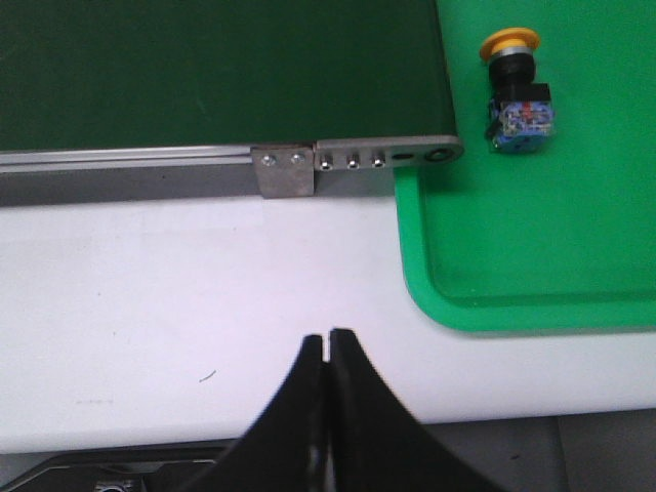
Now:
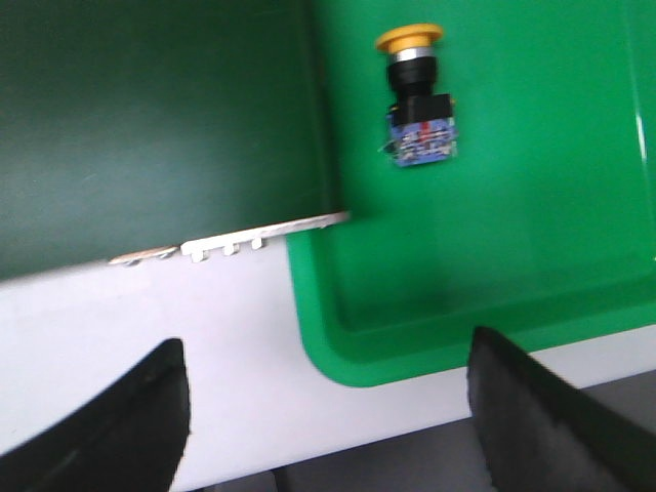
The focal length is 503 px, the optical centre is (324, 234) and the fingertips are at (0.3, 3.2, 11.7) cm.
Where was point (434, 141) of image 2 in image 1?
[536, 118]
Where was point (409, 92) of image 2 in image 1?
[510, 82]
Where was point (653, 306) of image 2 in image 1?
out of view
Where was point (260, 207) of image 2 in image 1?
[387, 121]
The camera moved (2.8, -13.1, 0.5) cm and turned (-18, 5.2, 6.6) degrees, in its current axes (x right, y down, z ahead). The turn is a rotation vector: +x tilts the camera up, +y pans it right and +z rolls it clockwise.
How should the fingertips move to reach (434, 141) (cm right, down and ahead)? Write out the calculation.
Same point in image 1: (536, 118)
Lens distortion: small
With the camera's turn undone = (536, 118) rotated by (18, -5.2, -6.6) degrees = (484, -85)
Shift in y = -85 - 141 = -226 px
Pixels from centre = -85 - 234 = -319 px
Depth = (focal length * move down - pixels from centre * move ahead) / shift = (503 * (-13.1) - (-319) * 0.5) / (-226) = (-6589.3 - (-159.5)) / (-226) = -6429.8 / (-226) = 28.5 cm
Right of the camera = (x - centre x) * depth / focal length = (434 - 324) * 28.5 / 503 = 6.2 cm
Down from the camera = (y - centre y) * depth / focal length = (141 - 234) * 28.5 / 503 = -5.3 cm
Offset = (right, down, depth) - fingertips = (6.2, -5.3, 28.5) - (0.3, 3.2, 11.7) = (5.9, -8.5, 16.8) cm
Between the fingers? no
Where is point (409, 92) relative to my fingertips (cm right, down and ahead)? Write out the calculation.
Same point in image 1: (510, 82)
Lens distortion: small
With the camera's turn undone = (510, 82) rotated by (18, -5.2, -6.6) degrees = (455, -130)
Shift in y = -130 - 92 = -222 px
Pixels from centre = -130 - 234 = -364 px
Depth = (focal length * move down - pixels from centre * move ahead) / shift = (503 * (-13.1) - (-364) * 0.5) / (-222) = (-6589.3 - (-182)) / (-222) = -6407.3 / (-222) = 28.9 cm
Right of the camera = (x - centre x) * depth / focal length = (409 - 324) * 28.9 / 503 = 4.9 cm
Down from the camera = (y - centre y) * depth / focal length = (92 - 234) * 28.9 / 503 = -8.2 cm
Offset = (right, down, depth) - fingertips = (4.9, -8.2, 28.9) - (0.3, 3.2, 11.7) = (4.6, -11.4, 17.2) cm
Between the fingers? no
